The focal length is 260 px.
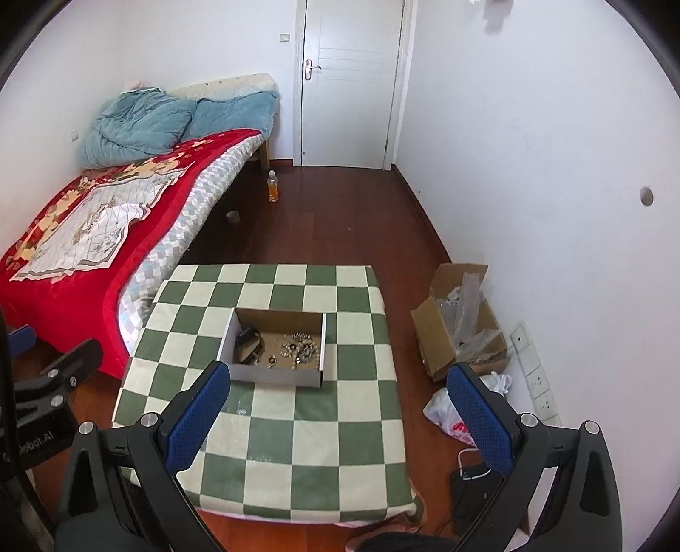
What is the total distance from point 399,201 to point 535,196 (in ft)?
4.391

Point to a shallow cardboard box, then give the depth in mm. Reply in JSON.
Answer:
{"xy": [272, 376], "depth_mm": 424}

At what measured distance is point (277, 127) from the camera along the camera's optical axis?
200.9 cm

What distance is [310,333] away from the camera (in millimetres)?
530

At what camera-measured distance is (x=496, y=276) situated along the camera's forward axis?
92.5 cm

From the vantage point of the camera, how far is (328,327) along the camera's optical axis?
1.802 ft

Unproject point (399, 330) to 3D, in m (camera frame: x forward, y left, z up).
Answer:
(1.106, -0.267, -0.182)

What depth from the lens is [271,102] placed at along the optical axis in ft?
5.488

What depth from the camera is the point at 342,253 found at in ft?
4.709

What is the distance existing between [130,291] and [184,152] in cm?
130.4

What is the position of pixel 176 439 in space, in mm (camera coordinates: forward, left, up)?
(60, 50, -47)

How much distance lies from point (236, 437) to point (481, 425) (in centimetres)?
42.7

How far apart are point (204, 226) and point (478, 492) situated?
199.8 cm

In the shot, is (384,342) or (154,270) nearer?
(384,342)

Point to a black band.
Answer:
(249, 340)

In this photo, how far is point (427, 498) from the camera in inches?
24.30

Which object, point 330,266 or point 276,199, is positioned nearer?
point 330,266

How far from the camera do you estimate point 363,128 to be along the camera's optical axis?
6.756ft

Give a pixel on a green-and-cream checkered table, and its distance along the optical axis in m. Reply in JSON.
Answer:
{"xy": [298, 446], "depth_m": 0.375}

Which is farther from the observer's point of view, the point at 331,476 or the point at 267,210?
the point at 267,210
